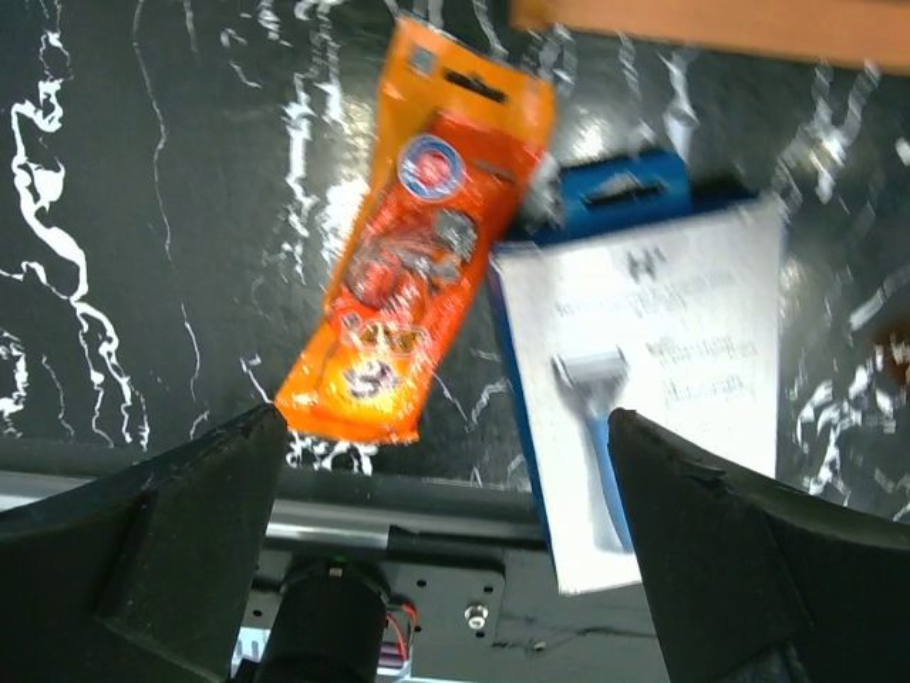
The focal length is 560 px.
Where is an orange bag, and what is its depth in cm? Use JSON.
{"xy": [465, 121], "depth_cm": 21.7}
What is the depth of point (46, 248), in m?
0.258
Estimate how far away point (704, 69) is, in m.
0.221
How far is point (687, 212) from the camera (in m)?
0.220
